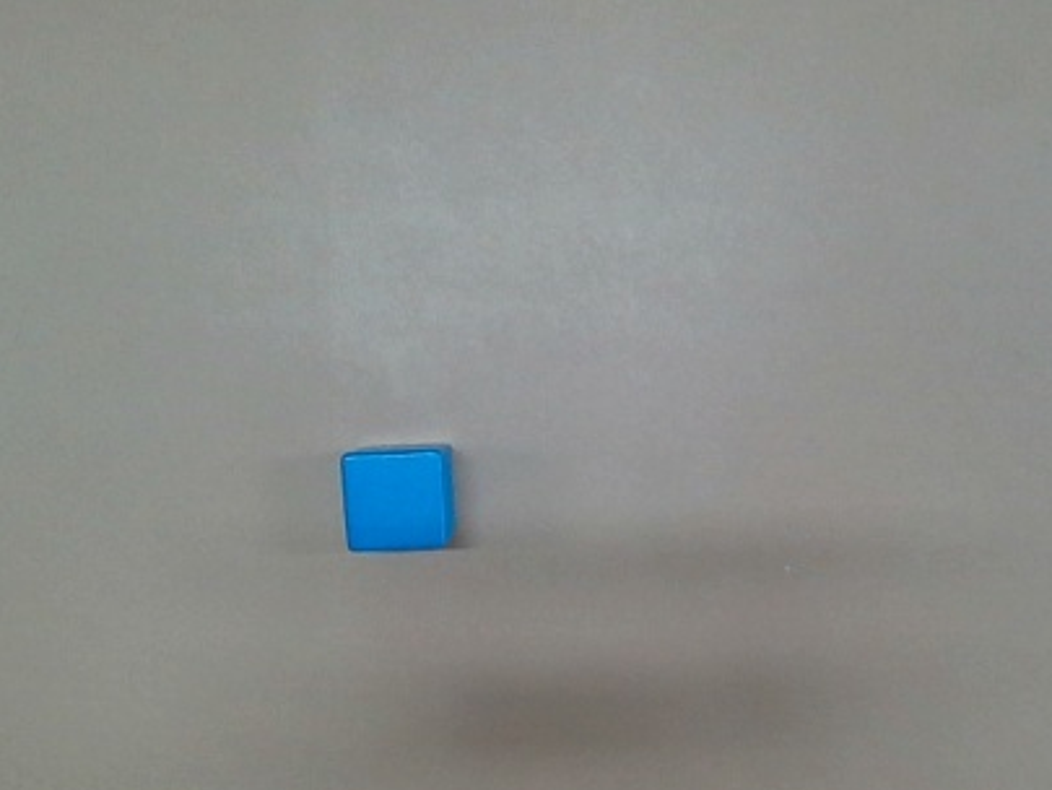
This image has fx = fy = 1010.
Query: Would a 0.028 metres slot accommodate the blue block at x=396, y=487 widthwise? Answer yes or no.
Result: no
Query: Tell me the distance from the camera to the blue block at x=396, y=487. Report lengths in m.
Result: about 0.497 metres
